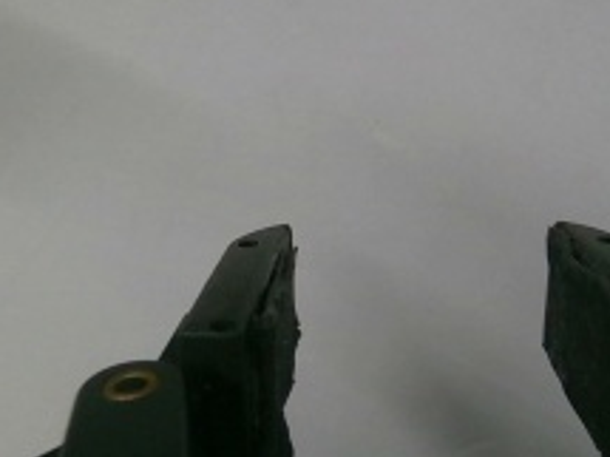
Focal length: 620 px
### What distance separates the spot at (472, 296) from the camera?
Approx. 5.6 in.

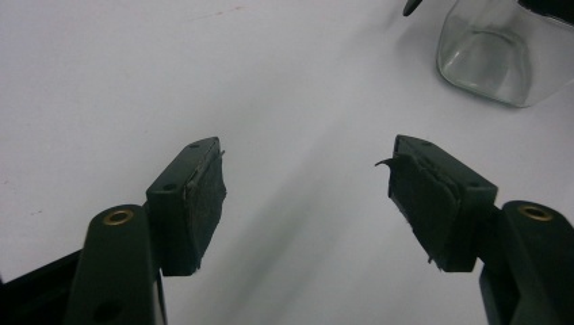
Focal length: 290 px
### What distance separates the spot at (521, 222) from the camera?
Approx. 2.6 in.

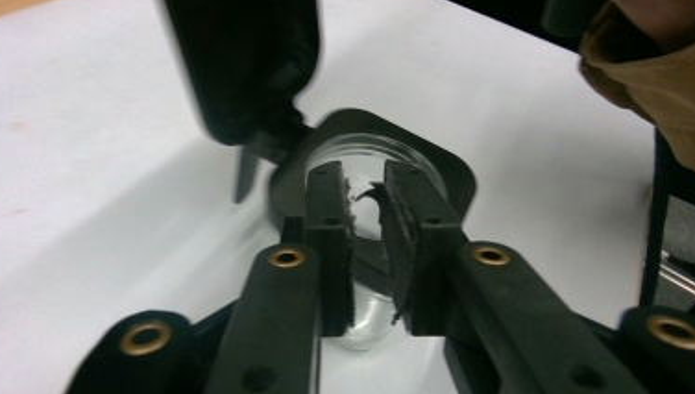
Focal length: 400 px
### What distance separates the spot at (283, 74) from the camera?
Approx. 6.4 in.

